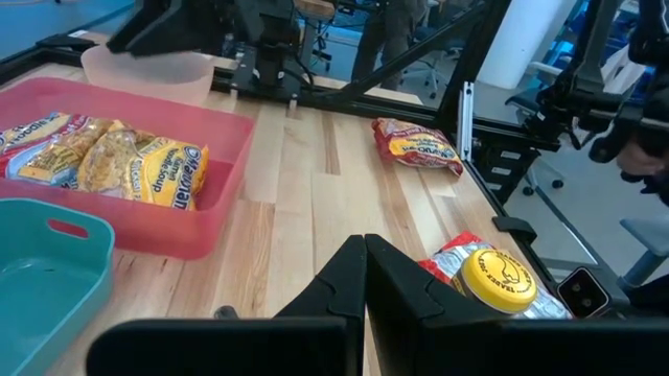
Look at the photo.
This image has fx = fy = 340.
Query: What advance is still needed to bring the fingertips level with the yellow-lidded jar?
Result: 9.6 centimeters
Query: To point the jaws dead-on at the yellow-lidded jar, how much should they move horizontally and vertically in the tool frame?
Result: right 9.3 centimeters and down 7.8 centimeters
